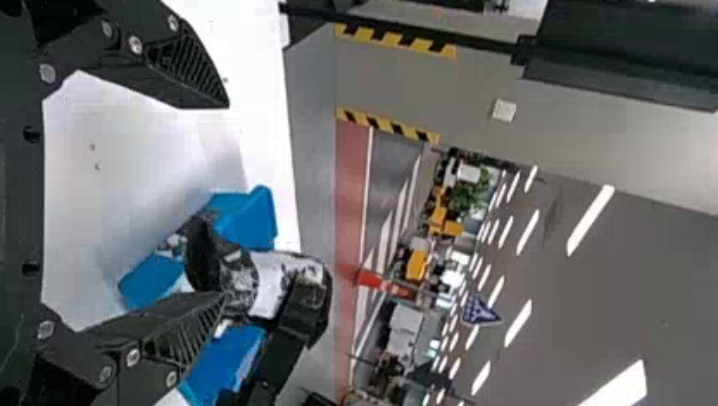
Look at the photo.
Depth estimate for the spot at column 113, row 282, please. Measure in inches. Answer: 16.6 in
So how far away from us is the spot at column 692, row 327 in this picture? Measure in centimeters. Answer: 250.7 cm
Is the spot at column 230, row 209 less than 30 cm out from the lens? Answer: No
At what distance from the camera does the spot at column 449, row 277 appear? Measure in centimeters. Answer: 1043.3 cm
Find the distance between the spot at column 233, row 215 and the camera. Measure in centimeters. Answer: 48.2 cm
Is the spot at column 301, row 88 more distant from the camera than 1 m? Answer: Yes
